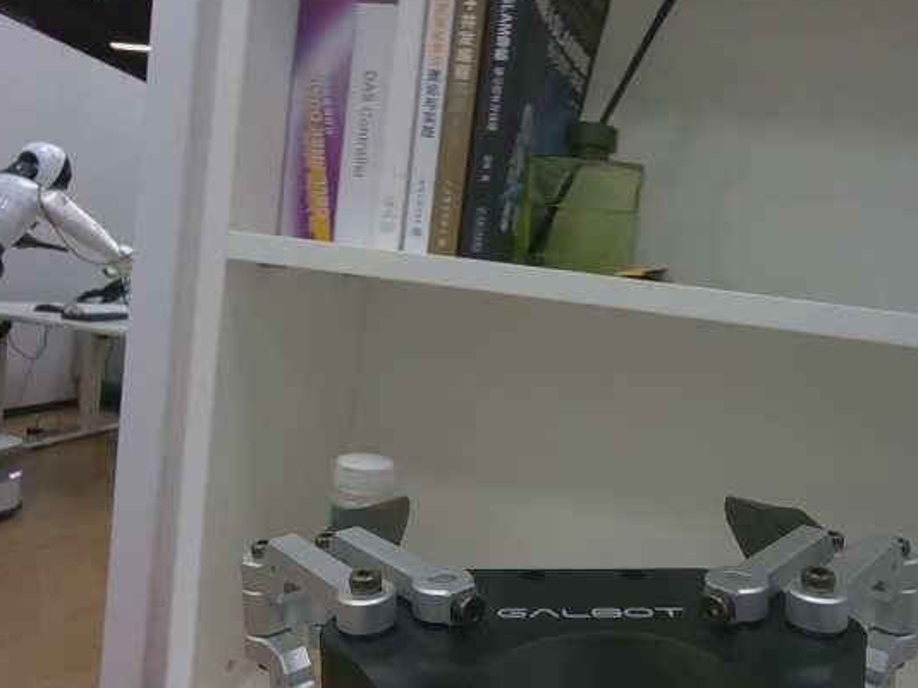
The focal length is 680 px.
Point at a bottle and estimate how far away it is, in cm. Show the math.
Pixel: (583, 198)
Opposite edges: (526, 189), (637, 203)
Apparent span = √((637 - 526)² + (203 - 189)²) = 112 px
Actual span ≈ 8.4 cm
Distance from the camera = focal length · actual span / apparent span = 680 · 8.4 / 112 = 51.0 cm
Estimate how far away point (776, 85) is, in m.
0.596
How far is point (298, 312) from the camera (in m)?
0.528
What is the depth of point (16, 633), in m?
1.764
